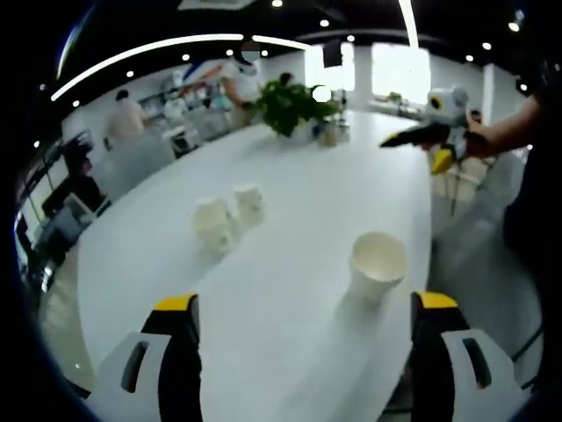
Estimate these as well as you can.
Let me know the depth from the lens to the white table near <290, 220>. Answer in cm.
40.9 centimeters
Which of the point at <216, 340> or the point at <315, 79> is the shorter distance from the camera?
the point at <216, 340>
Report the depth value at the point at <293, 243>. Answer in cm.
35.6 centimeters
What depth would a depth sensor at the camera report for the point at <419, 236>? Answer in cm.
33.5 centimeters
